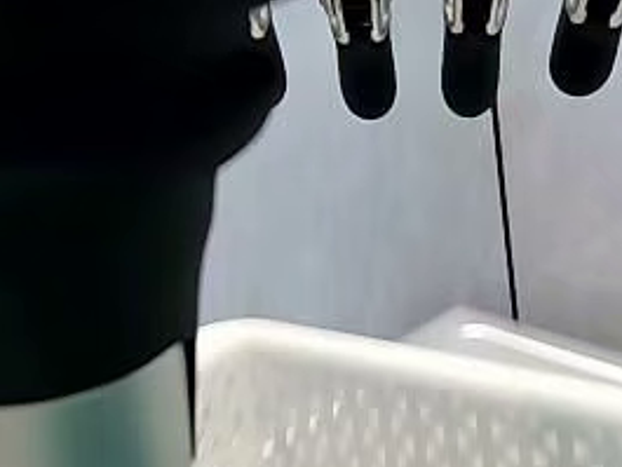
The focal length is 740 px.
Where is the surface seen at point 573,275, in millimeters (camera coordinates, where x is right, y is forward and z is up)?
(197, 535, -32)

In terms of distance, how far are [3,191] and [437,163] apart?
1.896ft

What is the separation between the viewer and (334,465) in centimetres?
31.6

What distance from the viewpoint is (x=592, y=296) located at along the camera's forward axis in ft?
1.723

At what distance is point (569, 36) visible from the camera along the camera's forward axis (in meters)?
0.151

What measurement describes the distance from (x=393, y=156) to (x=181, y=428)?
0.591 meters

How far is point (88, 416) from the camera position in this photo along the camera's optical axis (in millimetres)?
66

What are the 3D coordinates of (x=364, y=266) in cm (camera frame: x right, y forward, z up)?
(5.3, 71.7, -3.2)

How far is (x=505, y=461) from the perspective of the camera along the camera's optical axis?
266 mm

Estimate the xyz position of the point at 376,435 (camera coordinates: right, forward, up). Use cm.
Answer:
(2.8, 30.5, -8.5)

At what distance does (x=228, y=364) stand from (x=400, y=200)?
0.386 metres

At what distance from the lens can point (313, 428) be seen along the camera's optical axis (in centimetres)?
31.3

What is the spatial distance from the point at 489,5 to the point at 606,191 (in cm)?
39.3

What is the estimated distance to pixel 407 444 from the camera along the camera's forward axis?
297mm

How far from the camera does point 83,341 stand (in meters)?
0.062

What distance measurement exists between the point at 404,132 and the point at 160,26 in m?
0.592

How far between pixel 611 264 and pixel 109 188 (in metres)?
0.506

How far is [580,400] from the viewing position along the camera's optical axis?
0.798 ft
